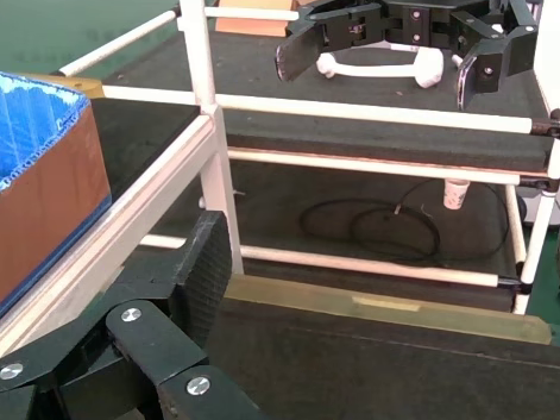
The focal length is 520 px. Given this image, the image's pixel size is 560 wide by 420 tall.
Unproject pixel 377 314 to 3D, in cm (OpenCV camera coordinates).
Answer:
(11.4, 12.1, 58.9)

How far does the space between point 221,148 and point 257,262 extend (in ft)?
2.239

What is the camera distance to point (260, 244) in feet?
4.387

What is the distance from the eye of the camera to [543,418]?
45.1 centimetres

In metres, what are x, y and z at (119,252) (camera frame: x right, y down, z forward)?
(-0.134, 0.036, 0.472)

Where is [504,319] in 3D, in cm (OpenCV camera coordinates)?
(25.3, 12.4, 55.2)

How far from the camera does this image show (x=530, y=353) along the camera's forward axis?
19.99 inches

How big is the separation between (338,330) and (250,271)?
71.8 centimetres

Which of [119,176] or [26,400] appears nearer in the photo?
[26,400]

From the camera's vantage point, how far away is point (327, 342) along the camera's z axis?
55.6 centimetres

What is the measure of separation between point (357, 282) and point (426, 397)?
735 millimetres

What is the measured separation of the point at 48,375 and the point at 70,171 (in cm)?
29.1

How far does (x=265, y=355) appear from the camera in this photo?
0.551 m

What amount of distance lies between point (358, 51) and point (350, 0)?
105.6cm

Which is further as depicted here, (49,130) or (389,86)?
(389,86)

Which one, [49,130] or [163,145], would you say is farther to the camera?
[163,145]

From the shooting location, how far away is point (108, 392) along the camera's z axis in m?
0.109

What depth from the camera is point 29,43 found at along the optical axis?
3344mm

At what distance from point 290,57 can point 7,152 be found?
0.260 meters

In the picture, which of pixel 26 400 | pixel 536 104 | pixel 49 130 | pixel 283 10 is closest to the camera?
pixel 26 400

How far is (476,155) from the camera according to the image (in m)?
0.917

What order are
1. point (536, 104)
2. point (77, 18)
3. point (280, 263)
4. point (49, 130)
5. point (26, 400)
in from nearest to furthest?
point (26, 400)
point (49, 130)
point (536, 104)
point (280, 263)
point (77, 18)

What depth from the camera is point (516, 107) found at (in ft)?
3.461
